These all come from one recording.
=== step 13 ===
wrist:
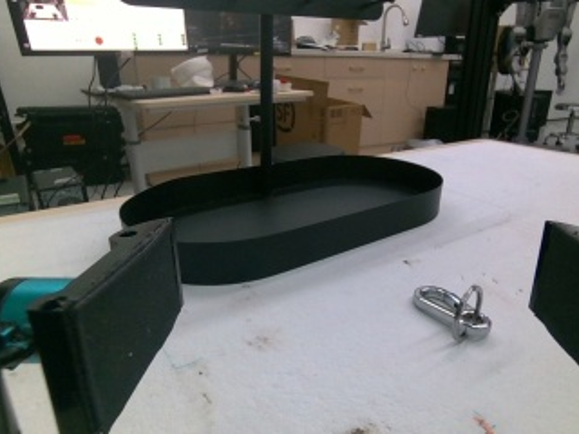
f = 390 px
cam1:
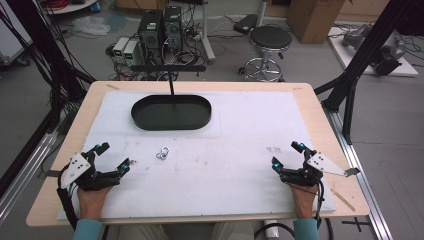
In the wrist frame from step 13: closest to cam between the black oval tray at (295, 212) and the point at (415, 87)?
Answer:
Looks like the black oval tray at (295, 212).
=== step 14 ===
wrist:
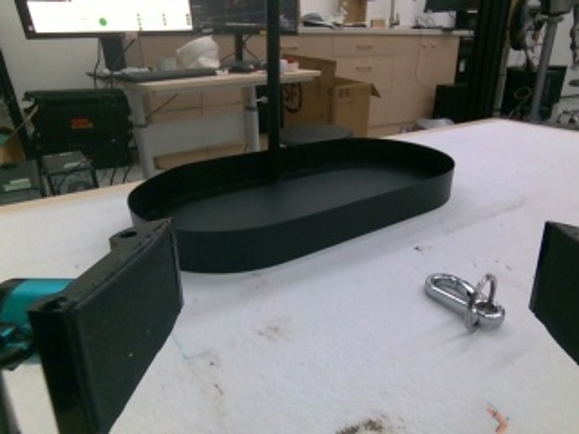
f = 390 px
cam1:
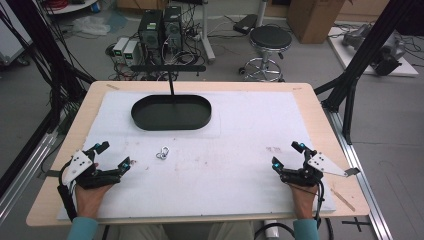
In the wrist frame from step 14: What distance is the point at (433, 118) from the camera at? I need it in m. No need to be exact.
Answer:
Looks like 3.0 metres.
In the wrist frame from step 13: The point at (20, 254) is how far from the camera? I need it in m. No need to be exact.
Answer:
Roughly 0.3 metres from the viewpoint.
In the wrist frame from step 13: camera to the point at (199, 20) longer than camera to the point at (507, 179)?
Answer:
Yep
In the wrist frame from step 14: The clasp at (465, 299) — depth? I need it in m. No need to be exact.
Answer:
Estimated at 0.2 metres.
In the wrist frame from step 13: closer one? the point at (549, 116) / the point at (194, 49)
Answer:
I'd say the point at (194, 49).
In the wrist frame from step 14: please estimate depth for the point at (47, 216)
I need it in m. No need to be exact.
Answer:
It's roughly 0.3 metres from the lens.
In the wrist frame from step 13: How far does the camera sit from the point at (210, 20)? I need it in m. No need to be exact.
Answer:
Its depth is about 1.7 metres.
